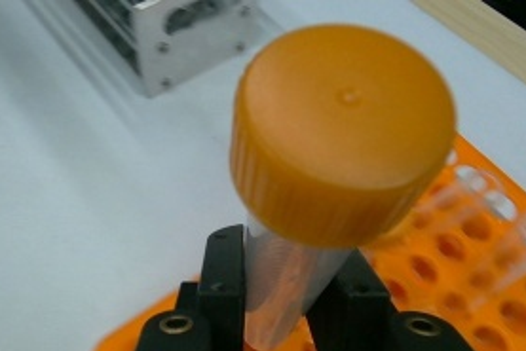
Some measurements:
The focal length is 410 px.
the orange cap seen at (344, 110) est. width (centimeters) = 2.3
